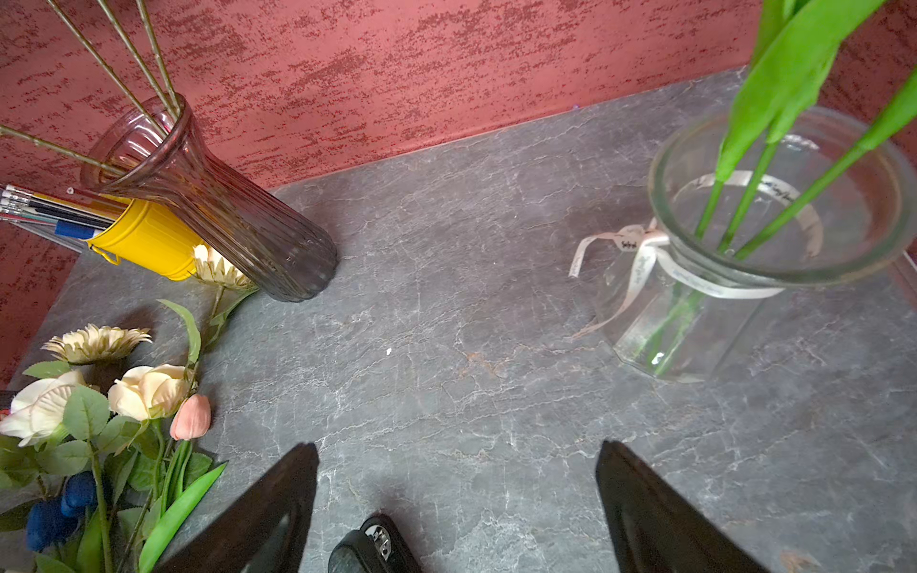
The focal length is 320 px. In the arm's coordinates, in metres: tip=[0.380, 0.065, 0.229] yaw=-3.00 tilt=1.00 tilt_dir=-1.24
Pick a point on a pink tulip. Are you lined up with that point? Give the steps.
Pink tulip: pixel (192, 419)
Where the gripper would land if lowered straight down: (524, 469)
Gap right in the picture ~ -0.354 m
Gap up in the picture ~ 0.042 m
Picture right, in the arm's axes = (cos(yaw), sin(yaw)) = (cos(-3.00), sin(-3.00)) = (-0.990, -0.141)
Picture up, in the arm's axes = (-sin(yaw), cos(yaw)) = (0.141, -0.990)
Move = gap right * picture right + gap up * picture up = -0.354 * (-0.990, -0.141) + 0.042 * (0.141, -0.990) = (0.356, 0.008) m
Target = tip + move = (0.380, 0.065) + (0.356, 0.008) = (0.736, 0.073) m
Length of the move = sqrt(0.356**2 + 0.008**2) = 0.356 m
Lined up (within 0.02 m)? 0.356 >= 0.02, so no
